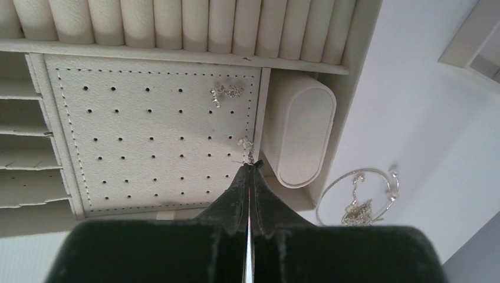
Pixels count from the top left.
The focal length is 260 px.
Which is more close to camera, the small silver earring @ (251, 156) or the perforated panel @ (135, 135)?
The nearer to the camera, of the small silver earring @ (251, 156) and the perforated panel @ (135, 135), is the perforated panel.
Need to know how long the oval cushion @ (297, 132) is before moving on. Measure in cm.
The maximum extent of the oval cushion @ (297, 132) is roughly 7.3 cm.
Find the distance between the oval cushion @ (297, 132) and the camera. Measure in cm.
From the viewpoint of this photo, the oval cushion @ (297, 132) is 15.1 cm away.
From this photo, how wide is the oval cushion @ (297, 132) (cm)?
The oval cushion @ (297, 132) has a width of 4.2 cm.
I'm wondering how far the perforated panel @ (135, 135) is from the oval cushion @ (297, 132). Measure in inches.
Between the oval cushion @ (297, 132) and the perforated panel @ (135, 135), the distance is 3.6 in.
